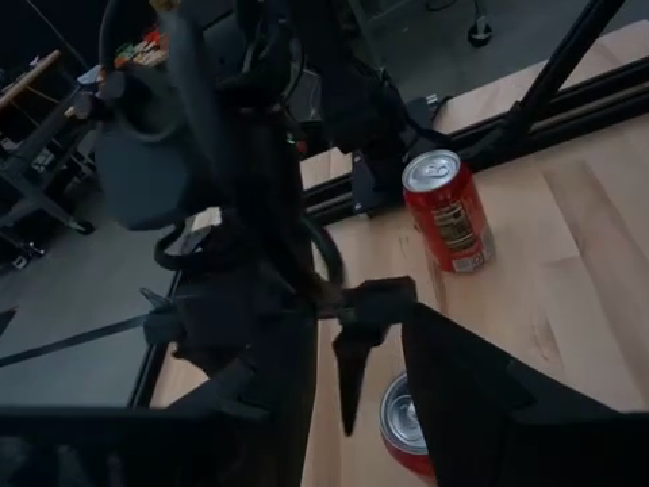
Edge to edge, the can at [440, 194] spans 61 millimetres.
At full length, the can at [440, 194] measures close to 128 millimetres.
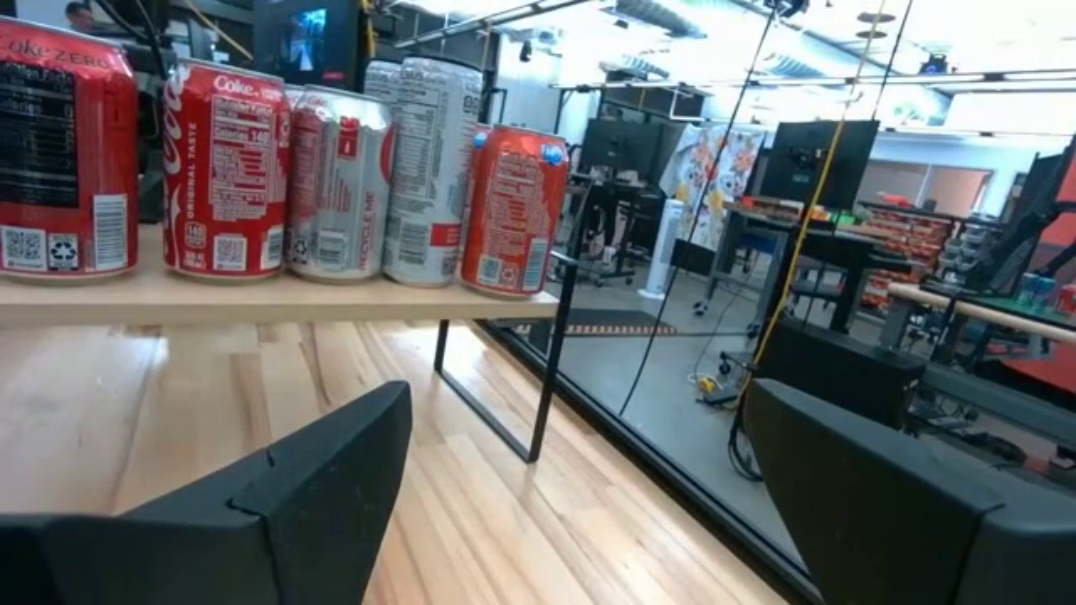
Edge to edge, the white can at [439, 99] spans 51 millimetres.
At full length, the red can at [226, 101] measures close to 121 millimetres.
